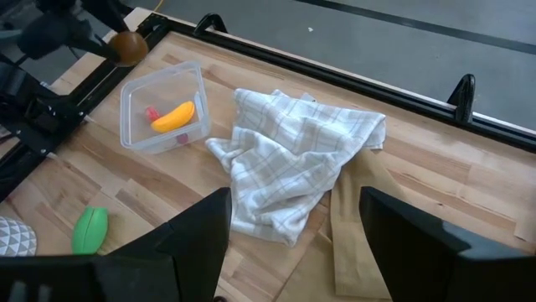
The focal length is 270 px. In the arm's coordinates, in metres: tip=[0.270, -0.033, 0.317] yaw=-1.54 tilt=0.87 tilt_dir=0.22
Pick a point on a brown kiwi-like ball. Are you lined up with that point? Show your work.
Brown kiwi-like ball: pixel (127, 42)
Spot straight below the gripper: (328, 269)
Gap right in the picture ≈ -0.278 m
Gap up in the picture ≈ 0.316 m
Picture right, in the arm's axes = (cos(yaw), sin(yaw)) = (cos(-1.54), sin(-1.54)) = (0.031, -1.000)
Picture up, in the arm's axes = (-sin(yaw), cos(yaw)) = (1.000, 0.031)
Move = gap right × picture right + gap up × picture up = -0.278 × (0.031, -1.000) + 0.316 × (1.000, 0.031) = (0.307, 0.288) m
New position = tip + move = (0.270, -0.033) + (0.307, 0.288) = (0.577, 0.255) m
Length of the move = √(0.307² + 0.288²) = 0.421 m
Lined up (within 0.02 m)? 0.421 ≥ 0.02, so no
